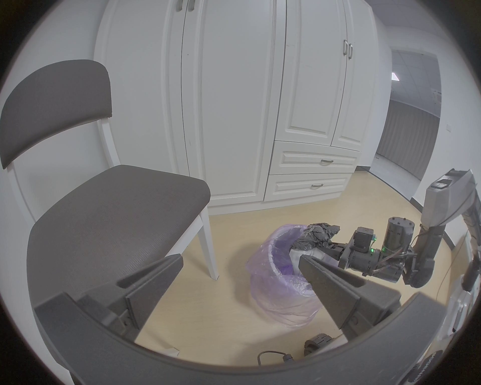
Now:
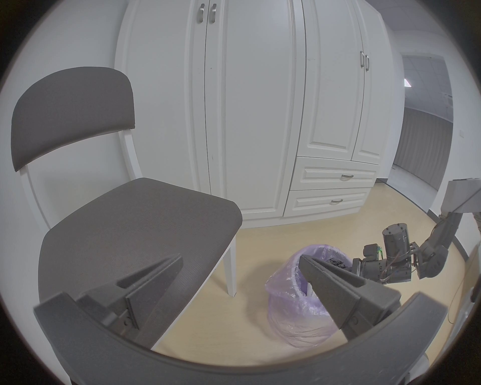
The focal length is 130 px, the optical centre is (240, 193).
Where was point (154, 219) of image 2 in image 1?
[127, 199]
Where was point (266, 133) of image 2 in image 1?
[243, 117]
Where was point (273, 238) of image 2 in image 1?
[254, 222]
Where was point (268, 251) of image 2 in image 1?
[249, 234]
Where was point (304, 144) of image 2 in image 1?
[282, 129]
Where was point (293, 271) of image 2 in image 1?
[269, 250]
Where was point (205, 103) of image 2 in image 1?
[182, 88]
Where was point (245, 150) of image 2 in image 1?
[222, 134]
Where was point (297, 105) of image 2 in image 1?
[275, 90]
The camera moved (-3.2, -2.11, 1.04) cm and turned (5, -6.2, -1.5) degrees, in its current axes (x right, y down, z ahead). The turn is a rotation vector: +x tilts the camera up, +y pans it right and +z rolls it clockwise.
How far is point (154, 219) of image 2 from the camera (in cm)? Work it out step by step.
In image 1: (127, 199)
Lens distortion: too large to triangulate
Depth by eye ≈ 19.0 cm
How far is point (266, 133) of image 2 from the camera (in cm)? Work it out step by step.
In image 1: (243, 117)
Lens distortion: too large to triangulate
Depth by eye ≈ 50.1 cm
